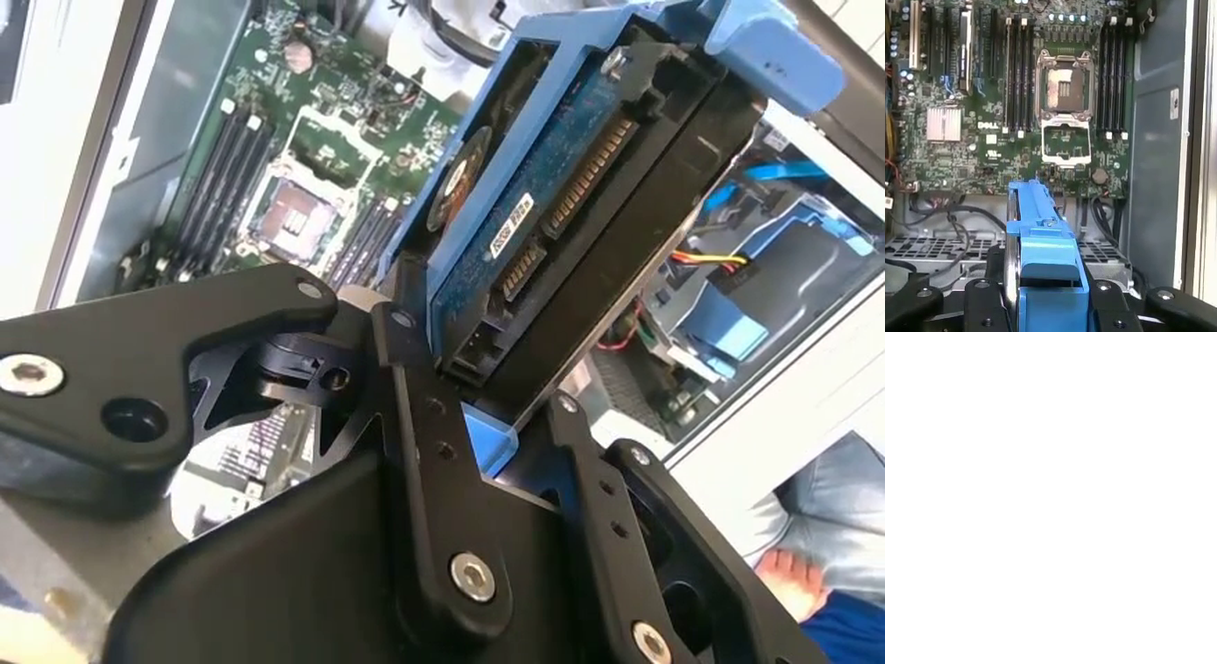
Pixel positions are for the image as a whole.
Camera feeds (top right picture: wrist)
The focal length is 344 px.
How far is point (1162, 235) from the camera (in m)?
0.35
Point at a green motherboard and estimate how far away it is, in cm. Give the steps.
Pixel: (1016, 110)
Edge pixels: (894, 78), (1131, 84)
Apparent size = √((1131 - 894)² + (84 - 78)²) = 237 px
Physical size ≈ 31.3 cm
Distance from the camera = focal length × physical size / apparent size = 344 × 31.3 / 237 = 45.4 cm
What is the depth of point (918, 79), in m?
0.45
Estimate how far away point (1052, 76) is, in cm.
45.3
